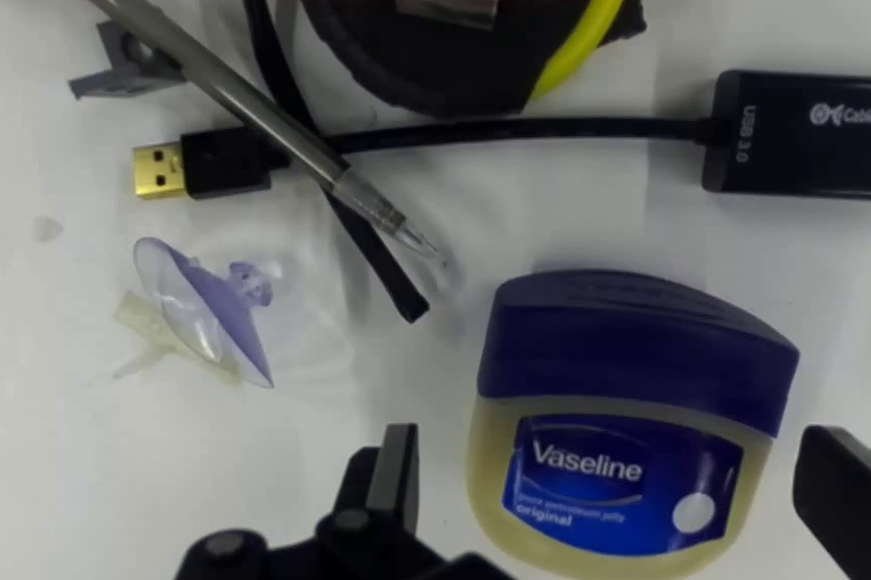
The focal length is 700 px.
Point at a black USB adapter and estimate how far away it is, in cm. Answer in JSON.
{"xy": [836, 137], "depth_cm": 15.8}
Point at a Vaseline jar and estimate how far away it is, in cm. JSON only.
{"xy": [637, 376], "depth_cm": 14.5}
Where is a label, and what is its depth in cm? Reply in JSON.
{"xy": [620, 482], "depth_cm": 15.4}
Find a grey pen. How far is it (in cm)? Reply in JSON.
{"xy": [312, 147], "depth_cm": 15.7}
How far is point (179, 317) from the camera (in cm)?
18.5
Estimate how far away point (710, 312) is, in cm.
15.6
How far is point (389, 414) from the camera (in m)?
0.196
